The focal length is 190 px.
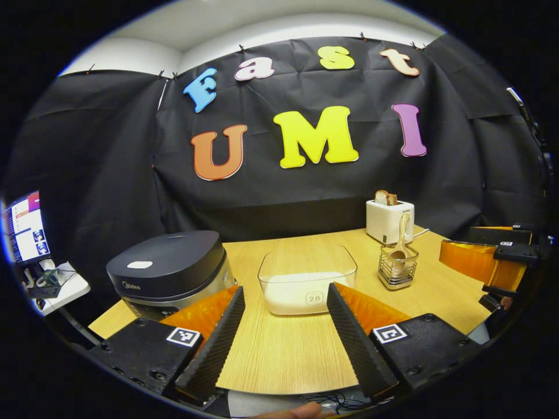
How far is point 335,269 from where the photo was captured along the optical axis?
1.255 feet

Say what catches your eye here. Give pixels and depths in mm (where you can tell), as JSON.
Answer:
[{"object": "wooden table", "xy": [288, 354]}, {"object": "small white side table", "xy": [68, 283]}, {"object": "lit monitor", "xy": [26, 226]}, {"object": "white toaster", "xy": [390, 220], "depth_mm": 511}]

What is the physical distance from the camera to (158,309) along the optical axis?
18.3 cm

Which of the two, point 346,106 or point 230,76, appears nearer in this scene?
point 346,106

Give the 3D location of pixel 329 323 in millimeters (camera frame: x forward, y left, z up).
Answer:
(261, -85, -227)

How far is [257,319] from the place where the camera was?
0.986 ft

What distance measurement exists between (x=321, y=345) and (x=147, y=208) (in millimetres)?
1028

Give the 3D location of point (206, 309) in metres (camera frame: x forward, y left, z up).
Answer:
(0.099, 0.049, -0.074)

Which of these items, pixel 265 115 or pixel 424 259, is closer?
pixel 424 259

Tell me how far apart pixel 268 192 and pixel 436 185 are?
0.792 meters

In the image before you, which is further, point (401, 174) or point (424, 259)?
point (401, 174)

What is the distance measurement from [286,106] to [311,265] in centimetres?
75.3

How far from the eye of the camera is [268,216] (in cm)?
82.0

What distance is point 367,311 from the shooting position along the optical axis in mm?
88

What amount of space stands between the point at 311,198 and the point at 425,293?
1.946 ft

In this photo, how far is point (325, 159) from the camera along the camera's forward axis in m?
0.727

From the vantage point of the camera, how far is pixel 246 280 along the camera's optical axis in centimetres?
47.8

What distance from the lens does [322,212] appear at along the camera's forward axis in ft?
2.547
